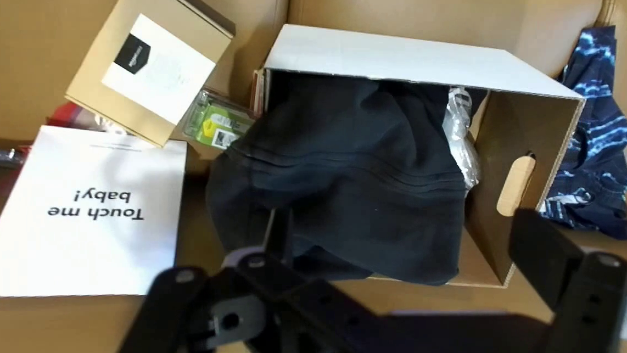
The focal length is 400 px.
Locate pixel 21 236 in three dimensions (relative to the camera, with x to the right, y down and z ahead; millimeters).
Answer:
(-413, 86, 585)

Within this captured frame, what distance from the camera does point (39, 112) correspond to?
0.736m

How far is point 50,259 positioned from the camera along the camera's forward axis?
57.5cm

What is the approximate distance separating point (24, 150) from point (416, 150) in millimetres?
706

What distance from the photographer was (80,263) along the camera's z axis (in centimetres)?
58.2

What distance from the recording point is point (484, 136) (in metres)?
0.742

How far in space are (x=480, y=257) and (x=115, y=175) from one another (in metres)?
0.651

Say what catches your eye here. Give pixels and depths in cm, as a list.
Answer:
- cloth (353,189): 55.3 cm
- box (413,55): 60.7 cm
- dark blue patterned garment (594,134): 82.0 cm

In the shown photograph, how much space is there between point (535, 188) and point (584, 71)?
0.362 meters

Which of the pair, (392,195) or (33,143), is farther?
(33,143)

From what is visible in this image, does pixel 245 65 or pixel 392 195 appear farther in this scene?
pixel 245 65

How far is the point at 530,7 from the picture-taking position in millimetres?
724

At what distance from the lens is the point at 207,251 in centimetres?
64.4

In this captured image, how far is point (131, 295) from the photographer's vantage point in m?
0.577

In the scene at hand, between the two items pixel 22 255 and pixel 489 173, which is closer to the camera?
pixel 22 255

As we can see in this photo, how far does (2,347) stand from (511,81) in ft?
2.364

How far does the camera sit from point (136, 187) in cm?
68.1

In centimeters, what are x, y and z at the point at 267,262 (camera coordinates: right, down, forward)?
(-1.3, 2.5, 11.7)
